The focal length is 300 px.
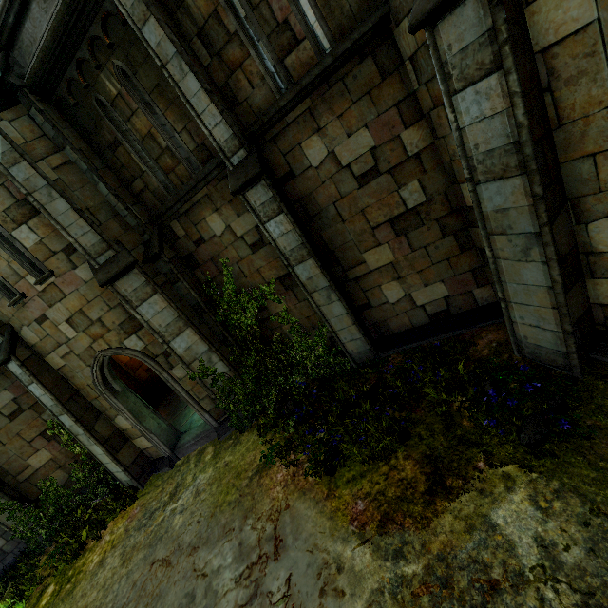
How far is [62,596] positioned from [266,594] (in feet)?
21.8

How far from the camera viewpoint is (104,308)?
7957 millimetres

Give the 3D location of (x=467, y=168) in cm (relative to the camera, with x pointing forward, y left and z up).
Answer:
(423, -228, 188)

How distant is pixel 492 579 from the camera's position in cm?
344

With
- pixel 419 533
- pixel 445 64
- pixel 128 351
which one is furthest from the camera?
pixel 128 351

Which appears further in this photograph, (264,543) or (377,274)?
(377,274)

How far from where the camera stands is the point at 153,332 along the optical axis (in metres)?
7.75

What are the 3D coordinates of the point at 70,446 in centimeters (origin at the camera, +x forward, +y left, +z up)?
(977, 749, -456)

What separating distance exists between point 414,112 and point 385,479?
6289 millimetres

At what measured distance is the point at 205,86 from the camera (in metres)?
5.64

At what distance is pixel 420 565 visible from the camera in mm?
3912

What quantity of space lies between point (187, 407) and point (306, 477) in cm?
784

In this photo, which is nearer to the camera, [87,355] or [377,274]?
[377,274]

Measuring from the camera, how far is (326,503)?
536 centimetres

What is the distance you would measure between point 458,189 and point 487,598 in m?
5.84

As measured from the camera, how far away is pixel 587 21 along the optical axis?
3.01m

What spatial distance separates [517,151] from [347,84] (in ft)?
10.7

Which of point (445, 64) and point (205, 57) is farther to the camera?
point (205, 57)

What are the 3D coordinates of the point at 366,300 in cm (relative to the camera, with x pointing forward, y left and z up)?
(739, -151, 8)

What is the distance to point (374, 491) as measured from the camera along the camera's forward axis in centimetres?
501

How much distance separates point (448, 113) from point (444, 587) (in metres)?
5.91

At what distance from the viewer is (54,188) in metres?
6.93

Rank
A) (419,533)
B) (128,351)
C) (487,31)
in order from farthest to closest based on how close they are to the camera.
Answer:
(128,351)
(419,533)
(487,31)
